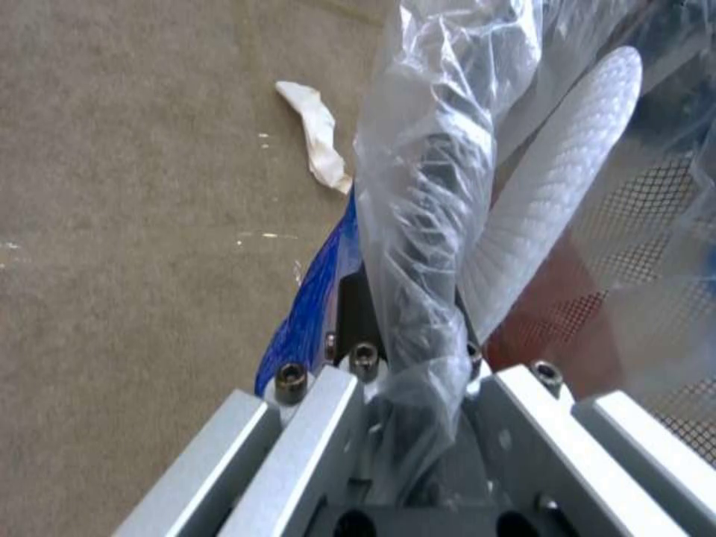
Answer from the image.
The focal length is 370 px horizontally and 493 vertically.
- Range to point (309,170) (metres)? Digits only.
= 0.678
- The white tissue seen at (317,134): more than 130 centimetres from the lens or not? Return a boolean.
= false
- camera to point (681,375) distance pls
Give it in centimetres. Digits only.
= 18.8
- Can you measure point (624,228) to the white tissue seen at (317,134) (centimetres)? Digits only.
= 56.8
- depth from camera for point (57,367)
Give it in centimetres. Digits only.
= 39.2
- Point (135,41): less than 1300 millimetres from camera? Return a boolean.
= true
